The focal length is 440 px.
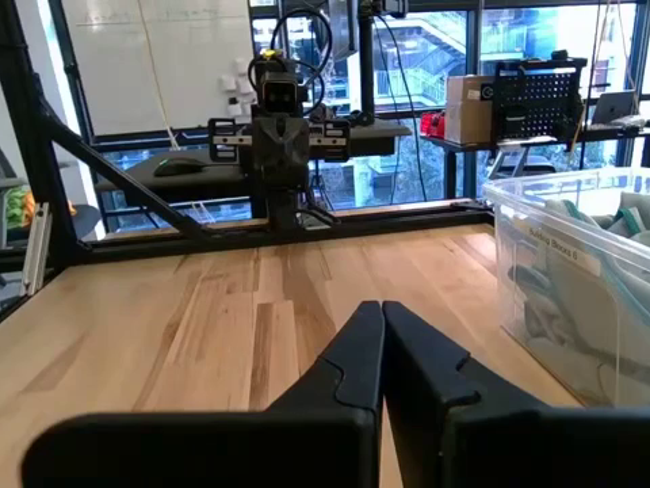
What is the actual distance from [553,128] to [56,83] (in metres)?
3.14

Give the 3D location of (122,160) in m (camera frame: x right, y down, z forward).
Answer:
(-1.516, -0.626, 3.366)

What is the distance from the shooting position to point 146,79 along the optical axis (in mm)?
3207

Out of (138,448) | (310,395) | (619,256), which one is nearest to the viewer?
(138,448)

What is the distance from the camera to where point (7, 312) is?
0.59 m

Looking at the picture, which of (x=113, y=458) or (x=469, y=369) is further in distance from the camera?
(x=469, y=369)

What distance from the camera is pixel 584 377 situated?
1.090 ft

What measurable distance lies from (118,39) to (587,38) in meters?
3.73

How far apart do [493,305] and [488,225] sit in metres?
0.32

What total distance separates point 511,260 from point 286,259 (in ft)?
1.21

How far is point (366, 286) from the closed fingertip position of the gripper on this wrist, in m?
0.47

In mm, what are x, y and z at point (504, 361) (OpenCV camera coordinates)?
(168, 109, 401)

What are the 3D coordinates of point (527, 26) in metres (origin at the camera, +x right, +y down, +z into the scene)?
(1.692, -1.813, 3.568)

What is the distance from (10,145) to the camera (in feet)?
9.05

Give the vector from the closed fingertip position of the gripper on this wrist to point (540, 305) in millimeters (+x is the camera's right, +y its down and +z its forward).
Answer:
(175, 36, 270)

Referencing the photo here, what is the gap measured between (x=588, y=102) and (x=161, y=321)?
2632 mm

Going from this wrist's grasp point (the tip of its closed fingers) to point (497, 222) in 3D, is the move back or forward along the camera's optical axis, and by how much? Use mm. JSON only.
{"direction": "forward", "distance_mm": 310}

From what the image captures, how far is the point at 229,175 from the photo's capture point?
111.0 cm

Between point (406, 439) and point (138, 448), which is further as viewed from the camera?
point (406, 439)

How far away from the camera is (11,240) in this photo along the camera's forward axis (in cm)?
220.1

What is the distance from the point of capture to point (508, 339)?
0.43m

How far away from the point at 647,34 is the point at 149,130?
14.245ft

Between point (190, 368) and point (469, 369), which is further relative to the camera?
point (190, 368)

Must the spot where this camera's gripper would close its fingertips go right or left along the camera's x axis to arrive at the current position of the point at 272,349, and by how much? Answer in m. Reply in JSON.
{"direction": "left", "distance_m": 0.068}

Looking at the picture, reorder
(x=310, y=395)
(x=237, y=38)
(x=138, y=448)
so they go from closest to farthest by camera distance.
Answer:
(x=138, y=448) → (x=310, y=395) → (x=237, y=38)

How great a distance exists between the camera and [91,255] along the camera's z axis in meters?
0.74

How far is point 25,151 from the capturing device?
67.7 centimetres
